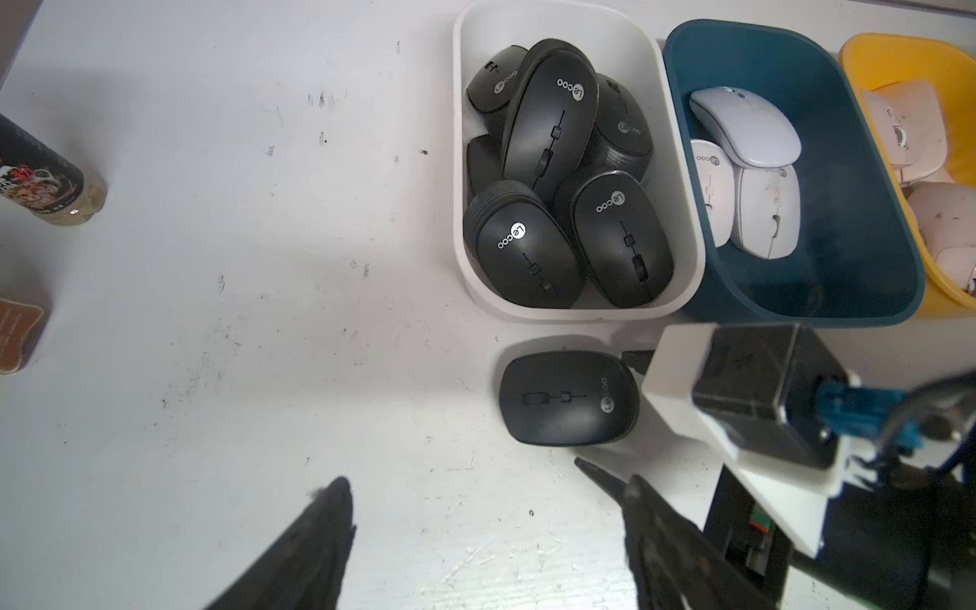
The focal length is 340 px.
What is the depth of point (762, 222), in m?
0.285
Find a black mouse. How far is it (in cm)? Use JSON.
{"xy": [605, 212], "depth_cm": 22.3}
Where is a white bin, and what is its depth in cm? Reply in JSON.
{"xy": [493, 24], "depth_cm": 27.8}
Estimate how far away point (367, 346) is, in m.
0.243
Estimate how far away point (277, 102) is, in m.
0.290
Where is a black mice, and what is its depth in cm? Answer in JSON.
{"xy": [567, 395], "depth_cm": 22.8}
